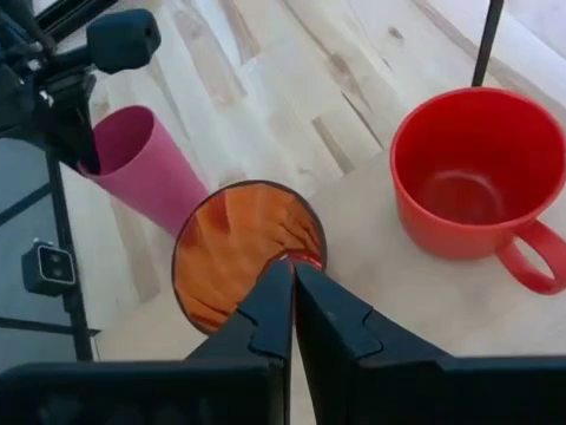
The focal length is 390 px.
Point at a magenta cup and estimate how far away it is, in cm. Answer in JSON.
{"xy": [149, 176], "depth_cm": 32.0}
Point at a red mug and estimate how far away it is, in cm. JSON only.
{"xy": [479, 146], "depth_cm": 25.5}
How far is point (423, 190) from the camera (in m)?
0.291
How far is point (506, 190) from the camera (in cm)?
26.3
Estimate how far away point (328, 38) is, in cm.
44.6
